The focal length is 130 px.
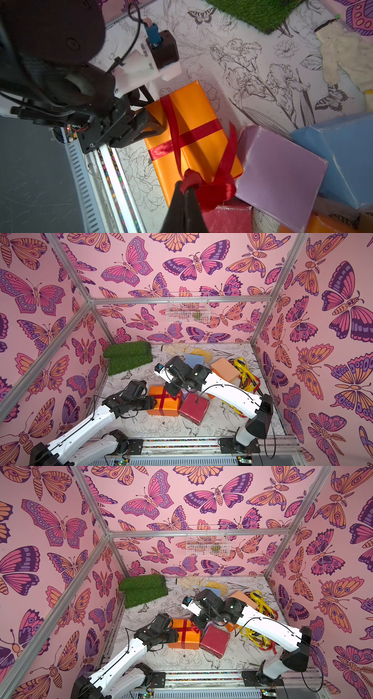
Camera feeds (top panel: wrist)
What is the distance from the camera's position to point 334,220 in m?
0.244

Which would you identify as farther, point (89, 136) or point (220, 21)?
point (220, 21)

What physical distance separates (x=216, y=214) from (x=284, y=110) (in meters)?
0.284

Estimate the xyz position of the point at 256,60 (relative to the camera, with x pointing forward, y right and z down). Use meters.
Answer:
(0.368, 0.208, -0.141)

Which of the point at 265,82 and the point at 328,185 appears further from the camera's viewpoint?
the point at 265,82

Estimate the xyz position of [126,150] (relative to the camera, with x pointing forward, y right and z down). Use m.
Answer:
(0.354, -0.151, 0.093)

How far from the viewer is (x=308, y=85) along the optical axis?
0.340 metres

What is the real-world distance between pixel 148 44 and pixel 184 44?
28.1 centimetres

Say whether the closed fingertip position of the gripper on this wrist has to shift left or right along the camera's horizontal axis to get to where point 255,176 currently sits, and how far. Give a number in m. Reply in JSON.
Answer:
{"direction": "right", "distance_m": 0.132}

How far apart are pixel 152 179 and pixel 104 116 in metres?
0.229

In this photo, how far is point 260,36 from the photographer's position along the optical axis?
38.2cm

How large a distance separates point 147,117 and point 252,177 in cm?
21.4

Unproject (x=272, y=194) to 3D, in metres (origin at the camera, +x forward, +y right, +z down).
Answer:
(0.232, 0.159, 0.134)

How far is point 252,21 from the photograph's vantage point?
38.3 cm

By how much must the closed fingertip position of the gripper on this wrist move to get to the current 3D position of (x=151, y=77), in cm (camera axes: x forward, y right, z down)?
(6.7, -4.0, -9.3)

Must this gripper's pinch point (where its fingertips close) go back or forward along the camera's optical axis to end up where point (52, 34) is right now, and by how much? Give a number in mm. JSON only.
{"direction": "back", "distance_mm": 26}

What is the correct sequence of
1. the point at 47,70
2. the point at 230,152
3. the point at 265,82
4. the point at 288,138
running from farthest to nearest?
the point at 265,82
the point at 288,138
the point at 230,152
the point at 47,70

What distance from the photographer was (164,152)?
23.3 centimetres

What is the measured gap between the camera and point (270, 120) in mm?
332

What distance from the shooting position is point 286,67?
0.356 meters

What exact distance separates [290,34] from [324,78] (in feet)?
0.469

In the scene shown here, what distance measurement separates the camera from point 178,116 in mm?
244

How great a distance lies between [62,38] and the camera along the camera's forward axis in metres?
0.073

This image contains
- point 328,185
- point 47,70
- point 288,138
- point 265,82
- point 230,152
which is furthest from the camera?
point 265,82

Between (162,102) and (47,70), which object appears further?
(162,102)

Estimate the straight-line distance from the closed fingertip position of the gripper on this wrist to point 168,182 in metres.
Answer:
0.142

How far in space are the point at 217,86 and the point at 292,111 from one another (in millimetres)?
195
